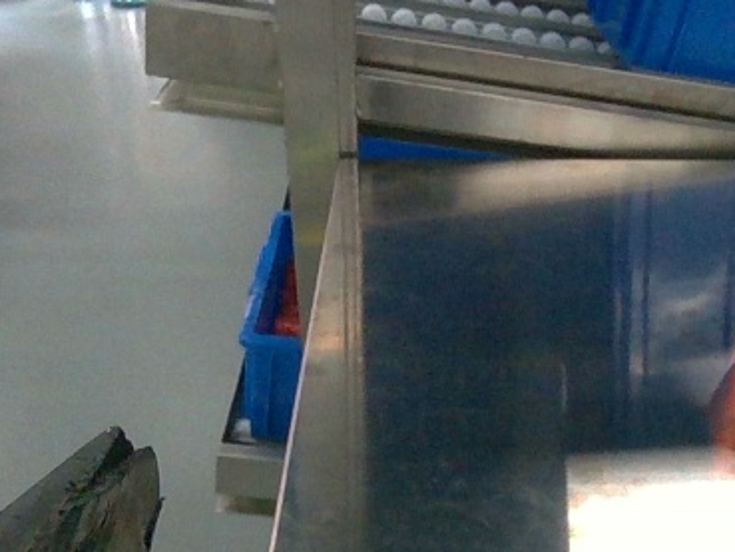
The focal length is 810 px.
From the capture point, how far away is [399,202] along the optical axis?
0.668 m

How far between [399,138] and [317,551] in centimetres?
49.3

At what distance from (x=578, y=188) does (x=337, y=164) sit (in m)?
0.220

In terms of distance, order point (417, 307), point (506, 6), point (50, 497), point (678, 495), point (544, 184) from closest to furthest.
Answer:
1. point (50, 497)
2. point (678, 495)
3. point (417, 307)
4. point (544, 184)
5. point (506, 6)

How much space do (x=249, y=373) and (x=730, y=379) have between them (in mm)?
672

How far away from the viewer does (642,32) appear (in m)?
0.810

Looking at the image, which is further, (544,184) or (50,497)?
(544,184)

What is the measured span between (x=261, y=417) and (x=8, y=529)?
0.985 metres

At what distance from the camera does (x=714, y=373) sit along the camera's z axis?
0.453 m

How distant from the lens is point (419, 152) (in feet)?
2.589

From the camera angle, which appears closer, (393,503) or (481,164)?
(393,503)

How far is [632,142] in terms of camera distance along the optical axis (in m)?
0.752

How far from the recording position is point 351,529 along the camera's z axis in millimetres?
361

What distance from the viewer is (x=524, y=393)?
0.444 metres

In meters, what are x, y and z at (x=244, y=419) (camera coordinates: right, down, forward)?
(-0.166, 0.194, 1.100)

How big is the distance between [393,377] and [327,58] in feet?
1.145

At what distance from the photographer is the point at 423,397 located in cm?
44.4

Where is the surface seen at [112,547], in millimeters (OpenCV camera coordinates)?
(-28, 30, 92)

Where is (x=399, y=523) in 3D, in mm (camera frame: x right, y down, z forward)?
(14, 112, 364)

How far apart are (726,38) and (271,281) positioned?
25.30 inches

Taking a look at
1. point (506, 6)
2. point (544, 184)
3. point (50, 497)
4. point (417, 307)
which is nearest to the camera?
point (50, 497)

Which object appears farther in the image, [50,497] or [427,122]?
[427,122]

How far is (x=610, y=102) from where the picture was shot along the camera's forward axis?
77.0 centimetres
